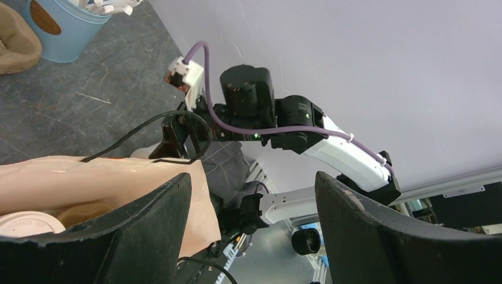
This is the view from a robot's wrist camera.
Input: The bag at [56, 183] closer than 10 cm to the fingertips?
Output: No.
